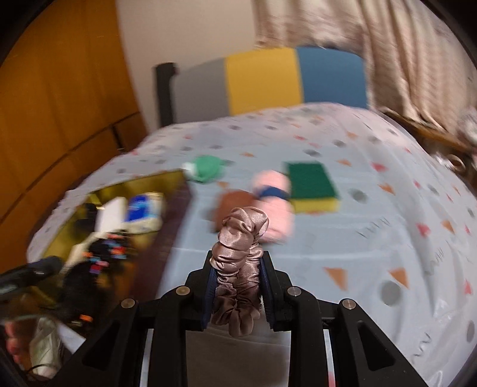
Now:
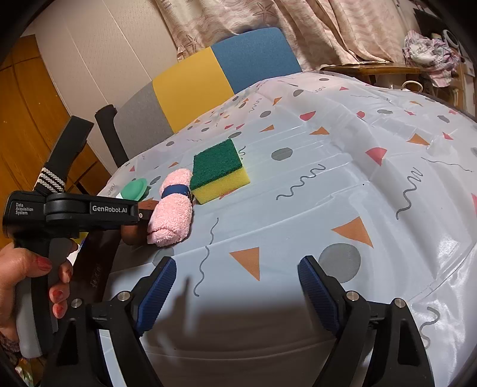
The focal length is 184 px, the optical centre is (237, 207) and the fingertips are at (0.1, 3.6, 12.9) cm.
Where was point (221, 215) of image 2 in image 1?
[315, 233]
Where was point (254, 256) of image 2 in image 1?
[342, 275]
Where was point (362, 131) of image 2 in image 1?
[418, 205]
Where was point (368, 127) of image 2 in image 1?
[421, 202]
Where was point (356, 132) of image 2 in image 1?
[414, 204]
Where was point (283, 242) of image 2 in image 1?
[360, 270]
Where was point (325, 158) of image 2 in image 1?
[389, 215]
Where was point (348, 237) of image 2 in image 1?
[396, 278]
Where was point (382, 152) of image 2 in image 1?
[426, 229]
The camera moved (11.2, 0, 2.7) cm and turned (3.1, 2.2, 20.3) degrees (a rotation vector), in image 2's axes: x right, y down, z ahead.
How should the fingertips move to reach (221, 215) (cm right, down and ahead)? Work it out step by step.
In image 1: (315, 233)
Lens distortion: small
Without the rotation = (315, 233) rotated by (-3.1, -2.2, -20.3) degrees = (313, 215)
Parallax in x = 313 − 221 = 92 px
Pixels from centre = 313 − 237 = 76 px
Depth = (focal length × move right − pixels from centre × move ahead) ÷ parallax = (184 × 11.2 − 76 × 2.7) ÷ 92 = (2060.8 − 205.2) ÷ 92 = 1855.6 ÷ 92 = 20.2 cm
Right of the camera = (x − centre x) × depth ÷ focal length = (221 − 237) × 20.2 ÷ 184 = -1.8 cm
Down from the camera = (y − centre y) × depth ÷ focal length = (215 − 207) × 20.2 ÷ 184 = 0.9 cm
Offset = (right, down, depth) − fingertips = (-1.8, 0.9, 20.2) − (0.1, 3.6, 12.9) = (-1.9, -2.7, 7.3) cm
Between the fingers? no
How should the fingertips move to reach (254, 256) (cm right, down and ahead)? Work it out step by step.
In image 1: (342, 275)
Lens distortion: too large to triangulate
Depth by eye ≈ 14.0 cm
Right of the camera = (x − centre x) × depth ÷ focal length = (254 − 237) × 14.0 ÷ 184 = 1.3 cm
Down from the camera = (y − centre y) × depth ÷ focal length = (256 − 207) × 14.0 ÷ 184 = 3.7 cm
Offset = (right, down, depth) − fingertips = (1.3, 3.7, 14.0) − (0.1, 3.6, 12.9) = (1.2, 0.1, 1.1) cm
Between the fingers? maybe
